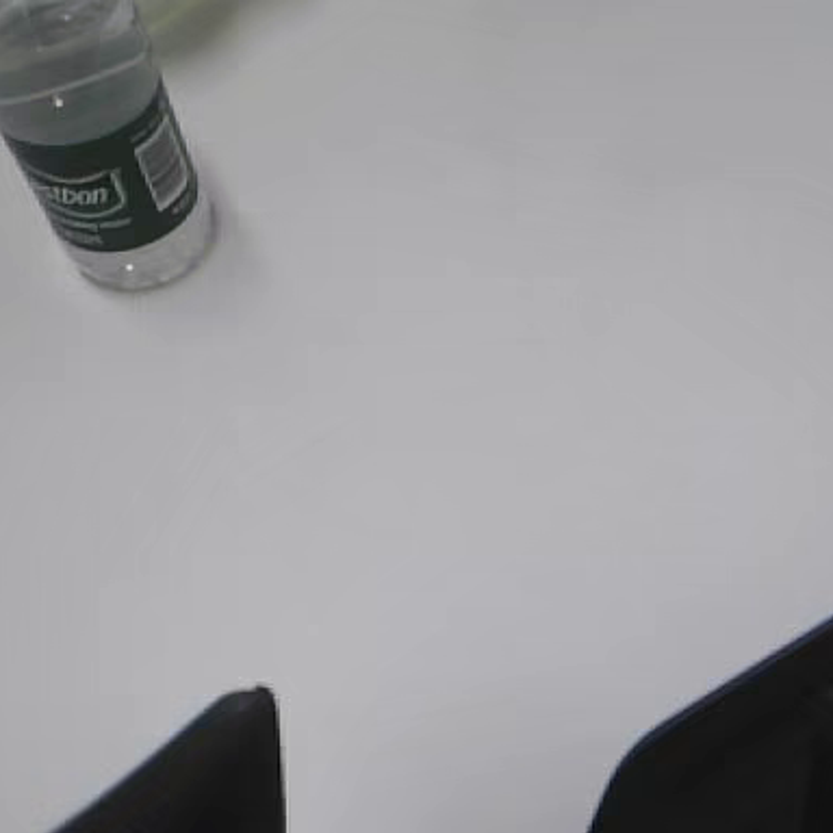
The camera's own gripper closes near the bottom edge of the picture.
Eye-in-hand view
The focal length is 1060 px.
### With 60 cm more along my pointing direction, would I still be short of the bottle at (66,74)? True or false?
False

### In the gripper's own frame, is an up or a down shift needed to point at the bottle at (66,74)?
Up

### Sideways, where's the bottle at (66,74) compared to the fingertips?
0.148 m to the left

